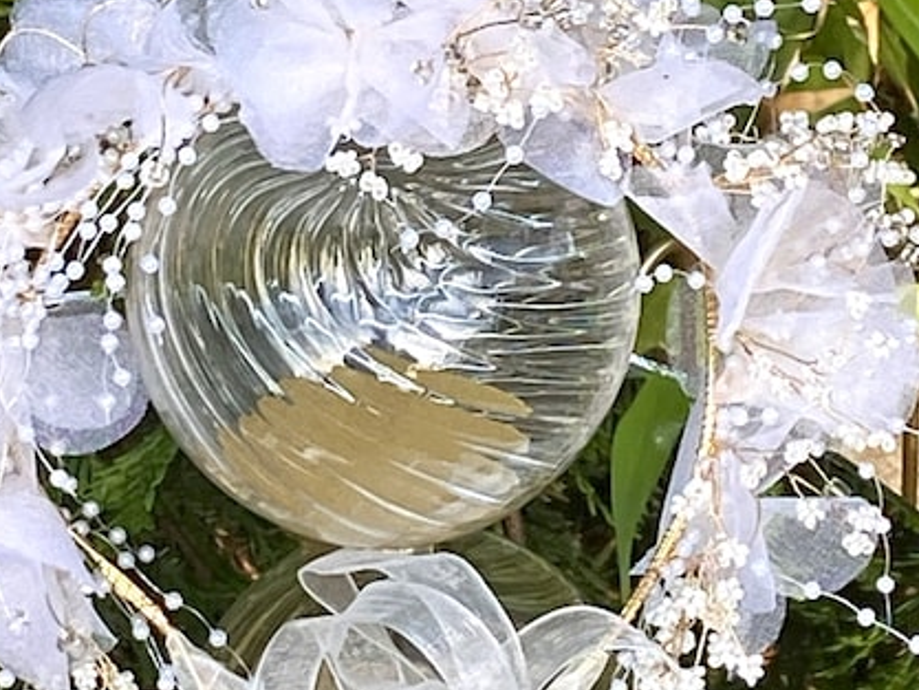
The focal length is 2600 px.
Distance of the white fabric flower at x=796, y=314 from the lens?
I'd say 61.4 cm.

Distance of the green leaf at x=644, y=457 from the lens?
I'd say 76.3 cm.

Distance of the clear glass vase at x=382, y=338 from the lens?
I'd say 62.4 cm.

How wide is the clear glass vase at x=382, y=338 from the gripper's point of view?
Just about 12.0 cm.

What width must the gripper clear to close on the green leaf at x=644, y=457?
roughly 1.7 cm

Check the length of the white fabric flower at x=796, y=314.
Probably 7.7 cm.

